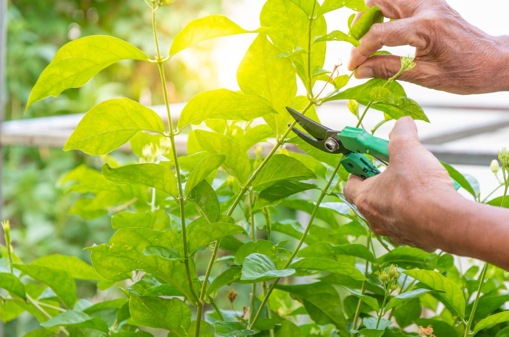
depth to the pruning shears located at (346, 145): 66.0 centimetres
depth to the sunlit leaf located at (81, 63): 60.3 centimetres
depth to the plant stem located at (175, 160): 63.2 centimetres
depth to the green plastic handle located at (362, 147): 65.0 centimetres
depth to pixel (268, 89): 67.6 centimetres
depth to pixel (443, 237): 59.4 centimetres
